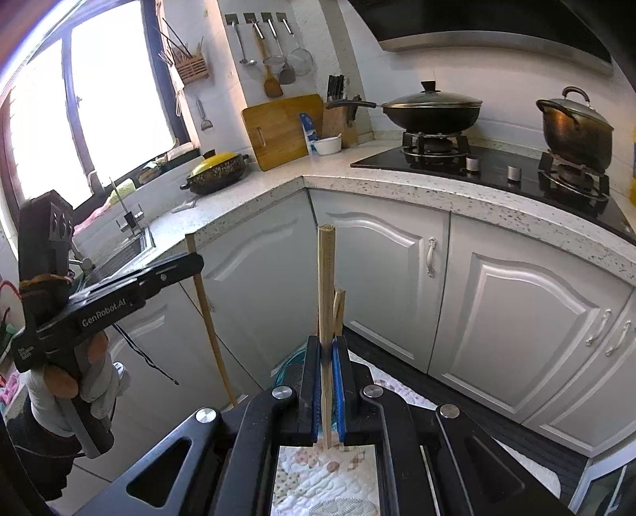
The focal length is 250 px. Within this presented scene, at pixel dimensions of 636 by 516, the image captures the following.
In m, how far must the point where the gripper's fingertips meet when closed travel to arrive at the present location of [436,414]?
0.07

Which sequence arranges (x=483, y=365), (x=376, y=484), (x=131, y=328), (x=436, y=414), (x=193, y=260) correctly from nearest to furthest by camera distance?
(x=436, y=414)
(x=193, y=260)
(x=376, y=484)
(x=131, y=328)
(x=483, y=365)

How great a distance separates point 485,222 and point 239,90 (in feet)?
3.16

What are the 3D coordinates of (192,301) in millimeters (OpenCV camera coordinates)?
(-353, 53, 609)

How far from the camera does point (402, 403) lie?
0.07 m

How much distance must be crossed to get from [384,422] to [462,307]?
0.59 m

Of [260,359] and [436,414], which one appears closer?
[436,414]

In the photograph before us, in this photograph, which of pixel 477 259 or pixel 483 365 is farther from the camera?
pixel 483 365

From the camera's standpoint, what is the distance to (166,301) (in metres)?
0.55

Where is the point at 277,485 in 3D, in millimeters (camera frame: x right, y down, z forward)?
(-71, 335, 294)

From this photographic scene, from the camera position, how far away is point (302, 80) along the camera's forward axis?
82.8cm

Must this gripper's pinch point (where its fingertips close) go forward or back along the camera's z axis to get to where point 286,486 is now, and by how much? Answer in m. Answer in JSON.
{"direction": "forward", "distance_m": 0.162}

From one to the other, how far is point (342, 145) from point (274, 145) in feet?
0.90

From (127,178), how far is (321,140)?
0.90m

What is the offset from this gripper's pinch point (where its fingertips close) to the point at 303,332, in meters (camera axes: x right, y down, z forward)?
(-0.070, 0.172, 0.857)

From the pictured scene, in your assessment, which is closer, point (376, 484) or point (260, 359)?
point (376, 484)

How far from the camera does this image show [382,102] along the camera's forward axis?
86.2cm

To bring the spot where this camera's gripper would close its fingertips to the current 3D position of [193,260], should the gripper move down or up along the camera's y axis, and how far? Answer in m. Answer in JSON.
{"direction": "up", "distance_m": 0.054}

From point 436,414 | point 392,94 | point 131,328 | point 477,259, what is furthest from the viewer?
point 392,94

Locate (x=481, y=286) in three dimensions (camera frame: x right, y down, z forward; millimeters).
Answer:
(362, 10, 465)

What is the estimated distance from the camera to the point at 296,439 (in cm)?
6.7

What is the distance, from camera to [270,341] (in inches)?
34.40

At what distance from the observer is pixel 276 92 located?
0.78 metres

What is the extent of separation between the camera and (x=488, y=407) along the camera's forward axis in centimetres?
63.8

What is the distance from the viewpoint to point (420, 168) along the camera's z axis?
496 millimetres

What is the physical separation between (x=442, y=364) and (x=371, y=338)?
0.34 metres

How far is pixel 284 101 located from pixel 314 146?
24.4cm
